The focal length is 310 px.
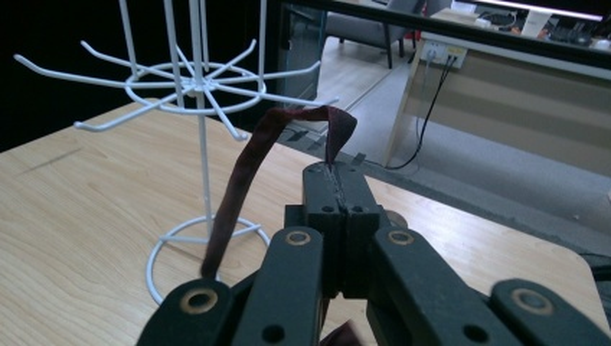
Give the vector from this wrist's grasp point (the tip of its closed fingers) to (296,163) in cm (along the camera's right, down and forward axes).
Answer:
(-2.4, -2.2, 41.6)

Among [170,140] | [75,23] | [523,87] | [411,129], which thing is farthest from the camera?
[411,129]

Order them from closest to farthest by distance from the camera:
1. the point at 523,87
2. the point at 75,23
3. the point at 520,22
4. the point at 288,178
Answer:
the point at 288,178, the point at 75,23, the point at 523,87, the point at 520,22

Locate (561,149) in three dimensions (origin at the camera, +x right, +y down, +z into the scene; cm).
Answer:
(110.7, -10.1, 134.2)

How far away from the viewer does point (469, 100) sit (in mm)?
1404

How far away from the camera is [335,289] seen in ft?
0.280

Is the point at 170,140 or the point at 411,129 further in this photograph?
the point at 411,129

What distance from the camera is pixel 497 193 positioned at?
1724mm

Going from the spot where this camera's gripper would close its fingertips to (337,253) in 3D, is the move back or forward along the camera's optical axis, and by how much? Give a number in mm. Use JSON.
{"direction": "back", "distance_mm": 29}

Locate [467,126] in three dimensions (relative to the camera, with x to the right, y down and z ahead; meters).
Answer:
(0.767, -0.219, 1.471)

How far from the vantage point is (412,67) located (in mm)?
1443

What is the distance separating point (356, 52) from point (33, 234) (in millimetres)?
3799

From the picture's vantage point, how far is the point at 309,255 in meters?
0.066

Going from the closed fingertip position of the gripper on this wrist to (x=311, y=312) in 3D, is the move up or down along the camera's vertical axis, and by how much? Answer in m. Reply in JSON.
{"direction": "down", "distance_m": 0.017}

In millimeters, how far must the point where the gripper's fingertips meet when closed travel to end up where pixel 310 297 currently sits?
60

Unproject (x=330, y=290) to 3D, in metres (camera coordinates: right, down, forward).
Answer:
(0.007, 0.032, 0.085)

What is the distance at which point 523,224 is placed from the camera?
154.2 cm

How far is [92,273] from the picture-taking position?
0.327 metres

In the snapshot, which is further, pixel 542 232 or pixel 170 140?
pixel 542 232

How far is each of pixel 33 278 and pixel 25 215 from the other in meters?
0.109

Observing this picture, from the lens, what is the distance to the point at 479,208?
1.613 meters

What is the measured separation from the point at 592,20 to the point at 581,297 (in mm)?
1478

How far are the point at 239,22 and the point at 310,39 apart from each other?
31.01 inches

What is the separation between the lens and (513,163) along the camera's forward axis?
199.8 centimetres

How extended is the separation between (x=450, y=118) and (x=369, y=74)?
5.837 feet

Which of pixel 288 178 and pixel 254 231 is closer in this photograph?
pixel 254 231

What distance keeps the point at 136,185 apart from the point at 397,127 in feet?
4.693
